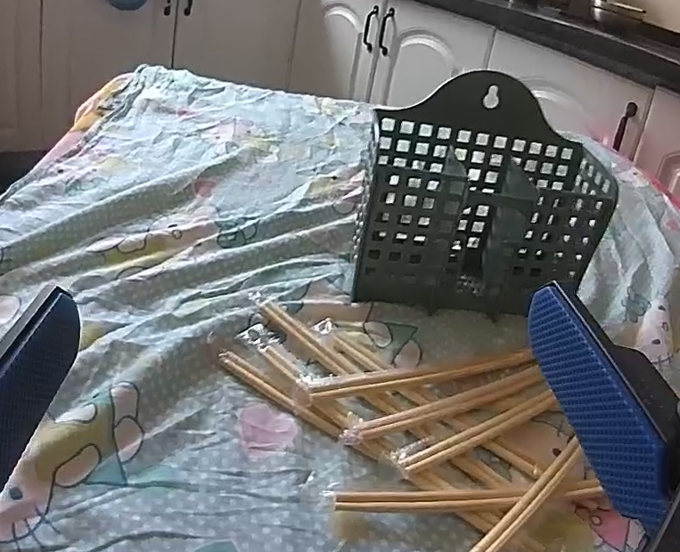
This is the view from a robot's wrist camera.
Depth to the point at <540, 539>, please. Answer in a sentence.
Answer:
I'd estimate 24.4 centimeters.
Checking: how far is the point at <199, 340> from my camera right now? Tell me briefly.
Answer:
Roughly 31.3 centimeters.
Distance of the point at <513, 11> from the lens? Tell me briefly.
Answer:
Depth: 94.4 centimeters.
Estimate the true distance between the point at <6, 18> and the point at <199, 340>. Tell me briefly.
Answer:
Somewhere around 137.4 centimeters.
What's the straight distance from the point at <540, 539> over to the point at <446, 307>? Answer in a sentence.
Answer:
I get 19.5 centimeters.
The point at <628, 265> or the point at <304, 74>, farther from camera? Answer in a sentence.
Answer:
The farther one is the point at <304, 74>.
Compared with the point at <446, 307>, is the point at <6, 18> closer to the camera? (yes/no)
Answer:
No
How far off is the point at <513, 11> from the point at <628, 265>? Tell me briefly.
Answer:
Approximately 67.5 centimeters.
